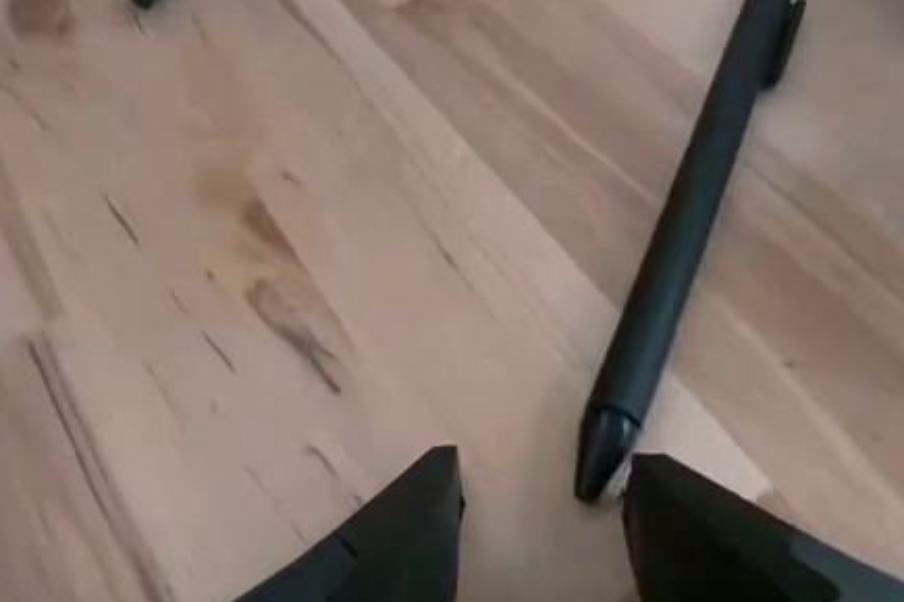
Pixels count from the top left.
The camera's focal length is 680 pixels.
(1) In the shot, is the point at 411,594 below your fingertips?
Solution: Yes.
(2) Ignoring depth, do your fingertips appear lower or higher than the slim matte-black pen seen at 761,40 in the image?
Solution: Lower.
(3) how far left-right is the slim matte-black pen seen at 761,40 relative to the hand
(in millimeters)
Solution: Right: 43 millimeters.
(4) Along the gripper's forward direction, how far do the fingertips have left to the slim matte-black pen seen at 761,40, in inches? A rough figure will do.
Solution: 2 inches.
